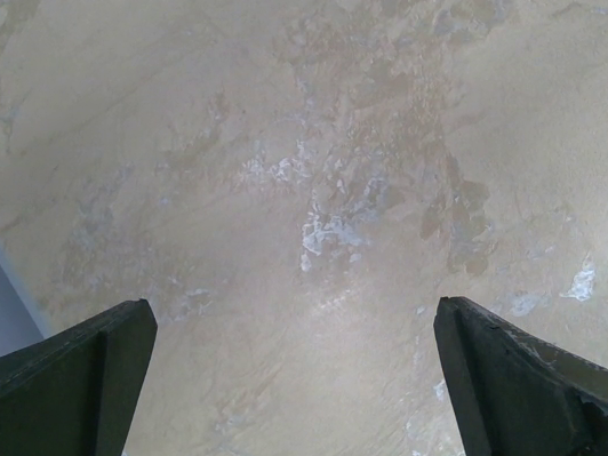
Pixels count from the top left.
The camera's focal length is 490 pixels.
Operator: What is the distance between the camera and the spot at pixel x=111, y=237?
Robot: 0.352 m.
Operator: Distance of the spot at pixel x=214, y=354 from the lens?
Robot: 0.337 m.
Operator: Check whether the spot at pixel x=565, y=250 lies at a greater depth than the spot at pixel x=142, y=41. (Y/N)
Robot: N.
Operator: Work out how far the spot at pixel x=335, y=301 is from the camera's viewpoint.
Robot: 0.318 m.
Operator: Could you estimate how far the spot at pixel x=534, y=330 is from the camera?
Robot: 0.291 m.
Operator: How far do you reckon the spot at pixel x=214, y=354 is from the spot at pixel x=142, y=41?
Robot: 0.221 m.
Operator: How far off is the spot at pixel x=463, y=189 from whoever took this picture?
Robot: 0.297 m.
